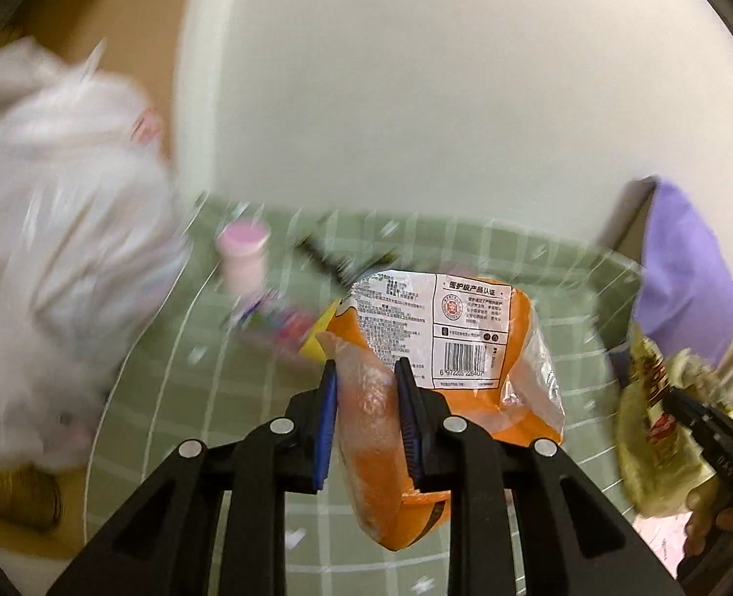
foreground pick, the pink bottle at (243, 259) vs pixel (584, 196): The pink bottle at (243, 259).
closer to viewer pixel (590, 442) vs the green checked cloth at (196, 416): The green checked cloth at (196, 416).
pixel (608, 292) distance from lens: 37 centimetres.
